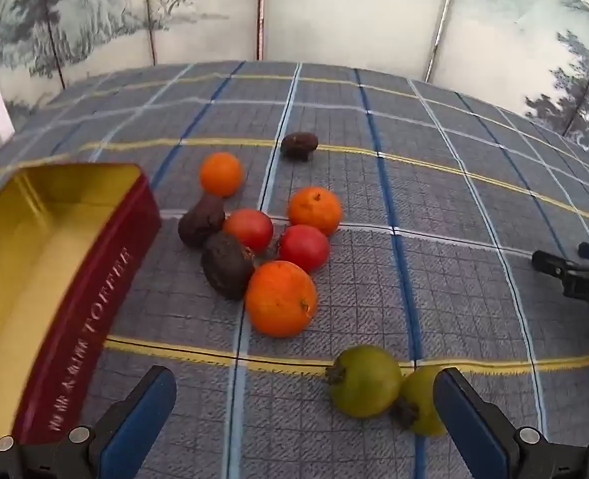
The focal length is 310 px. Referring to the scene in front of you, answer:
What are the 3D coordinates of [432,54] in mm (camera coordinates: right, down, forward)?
(391, -555, 719)

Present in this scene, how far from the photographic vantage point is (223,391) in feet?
0.515

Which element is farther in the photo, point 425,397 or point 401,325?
point 401,325

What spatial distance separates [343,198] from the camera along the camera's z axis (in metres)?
0.265

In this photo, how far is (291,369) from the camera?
0.165 metres

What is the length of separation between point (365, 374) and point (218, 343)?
0.092m

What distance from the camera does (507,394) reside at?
0.144 metres

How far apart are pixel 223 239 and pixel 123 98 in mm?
509

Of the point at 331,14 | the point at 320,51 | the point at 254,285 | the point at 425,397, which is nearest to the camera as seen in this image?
the point at 425,397

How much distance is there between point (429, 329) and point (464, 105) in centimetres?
45.7

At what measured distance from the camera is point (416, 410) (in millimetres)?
128

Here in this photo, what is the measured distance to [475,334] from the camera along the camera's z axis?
175 millimetres

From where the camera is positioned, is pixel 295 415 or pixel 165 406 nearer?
pixel 165 406

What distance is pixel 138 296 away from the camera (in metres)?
0.199

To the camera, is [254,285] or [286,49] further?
[286,49]

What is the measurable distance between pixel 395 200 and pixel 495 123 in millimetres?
332

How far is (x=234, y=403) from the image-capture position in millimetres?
152

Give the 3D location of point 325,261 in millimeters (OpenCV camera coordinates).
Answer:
(20, 14, 199)

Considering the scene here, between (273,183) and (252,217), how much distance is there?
0.081 m

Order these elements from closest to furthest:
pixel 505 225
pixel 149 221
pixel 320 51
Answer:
pixel 149 221
pixel 505 225
pixel 320 51

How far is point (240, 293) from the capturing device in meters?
0.184

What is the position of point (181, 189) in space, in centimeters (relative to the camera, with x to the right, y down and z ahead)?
(-10.8, -5.0, 28.0)

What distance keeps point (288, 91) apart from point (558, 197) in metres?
0.413
